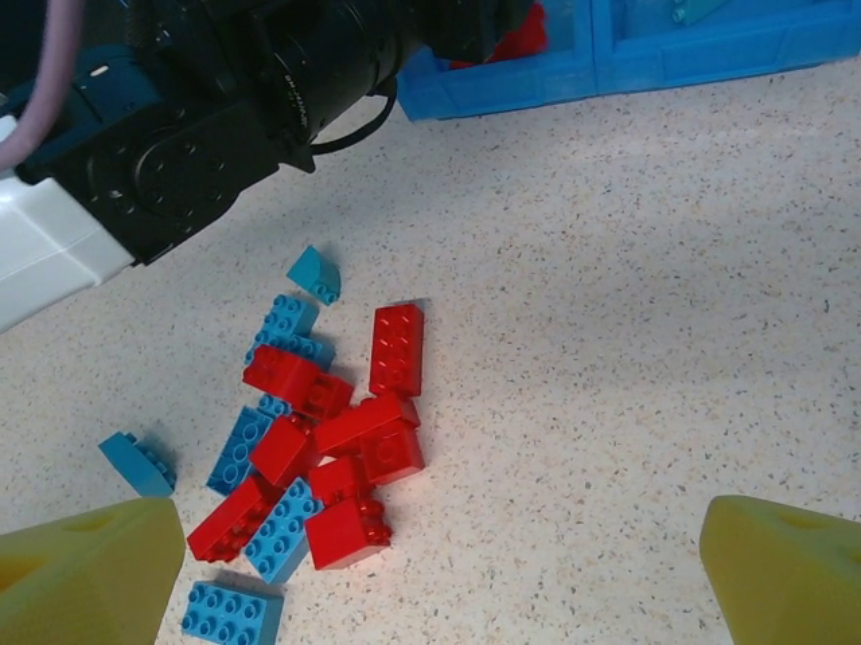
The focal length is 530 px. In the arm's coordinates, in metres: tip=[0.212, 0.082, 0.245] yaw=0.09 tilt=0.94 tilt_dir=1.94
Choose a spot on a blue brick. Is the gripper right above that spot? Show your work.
Blue brick: at (225, 614)
Spot straight below the gripper: (592, 552)
Error right in the picture ≈ -0.236 m
Error up in the picture ≈ -0.034 m
Picture right, in the arm's axes = (cos(yaw), sin(yaw)) = (cos(0.09), sin(0.09)) = (0.996, 0.090)
Picture up, in the arm's axes = (-sin(yaw), cos(yaw)) = (-0.090, 0.996)
Move = error right × picture right + error up × picture up = -0.236 × (0.996, 0.090) + (-0.034) × (-0.090, 0.996) = (-0.232, -0.055) m
New position = tip + move = (0.212, 0.082) + (-0.232, -0.055) = (-0.020, 0.027) m
Distance to move = √((-0.232)² + (-0.055)²) = 0.238 m
Lined up (within 0.02 m)? 0.238 ≥ 0.02, so no
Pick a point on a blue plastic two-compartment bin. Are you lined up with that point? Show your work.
Blue plastic two-compartment bin: at (611, 46)
Spot straight below the gripper: (592, 552)
Error right in the picture ≈ 0.061 m
Error up in the picture ≈ 0.305 m
Picture right, in the arm's axes = (cos(yaw), sin(yaw)) = (cos(0.09), sin(0.09)) = (0.996, 0.090)
Picture up, in the arm's axes = (-sin(yaw), cos(yaw)) = (-0.090, 0.996)
Move = error right × picture right + error up × picture up = 0.061 × (0.996, 0.090) + 0.305 × (-0.090, 0.996) = (0.033, 0.309) m
New position = tip + move = (0.212, 0.082) + (0.033, 0.309) = (0.245, 0.391) m
Distance to move = √(0.033² + 0.309²) = 0.311 m
Lined up (within 0.02 m)? 0.311 ≥ 0.02, so no
